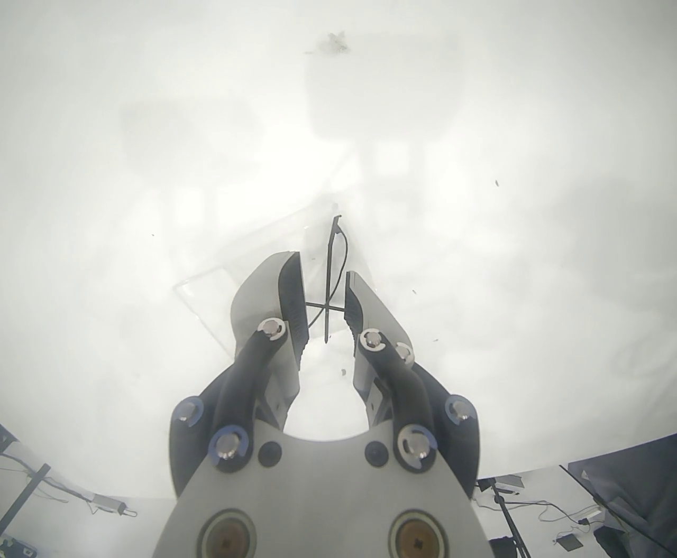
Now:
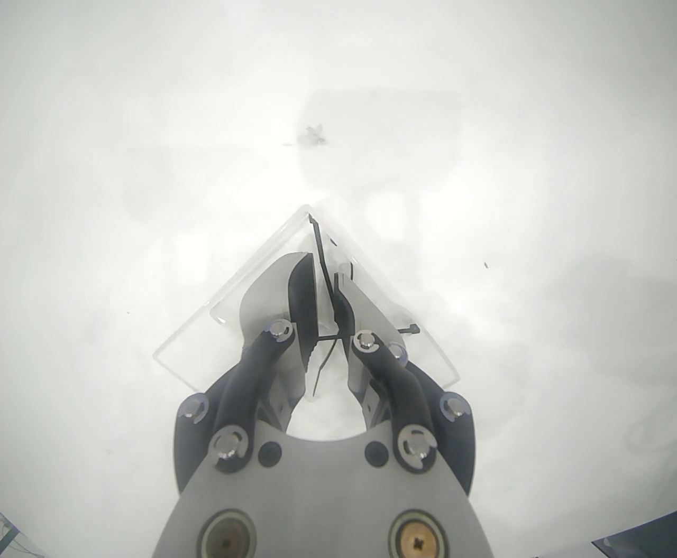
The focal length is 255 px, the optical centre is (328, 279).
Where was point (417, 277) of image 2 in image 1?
[429, 196]
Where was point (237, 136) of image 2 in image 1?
[256, 43]
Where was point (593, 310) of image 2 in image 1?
[591, 235]
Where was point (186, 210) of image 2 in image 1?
[204, 125]
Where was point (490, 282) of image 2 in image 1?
[497, 202]
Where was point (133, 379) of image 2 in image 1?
[156, 302]
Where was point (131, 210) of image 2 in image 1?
[149, 126]
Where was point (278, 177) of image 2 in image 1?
[297, 89]
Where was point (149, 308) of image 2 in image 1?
[170, 230]
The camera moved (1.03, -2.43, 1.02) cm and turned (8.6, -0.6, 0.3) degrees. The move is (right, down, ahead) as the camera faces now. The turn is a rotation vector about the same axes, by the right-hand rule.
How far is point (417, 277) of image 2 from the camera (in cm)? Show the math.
Same point in image 1: (429, 196)
Lens distortion: small
Corrected for the turn = (429, 196) rotated by (-8.6, 0.6, -0.3) degrees = (428, 236)
Shift in y = 236 - 277 = -41 px
Pixels from centre = 236 - 279 = -43 px
Depth = (focal length * move down - pixels from centre * move ahead) / shift = (255 * (-2.43) - (-43) * 1.02) / (-41) = (-619.65 - (-43.86)) / (-41) = -575.79 / (-41) = 14.0 cm
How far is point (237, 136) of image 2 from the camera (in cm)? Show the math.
Same point in image 1: (256, 43)
Lens distortion: too large to triangulate
Estimated depth: about 11.8 cm
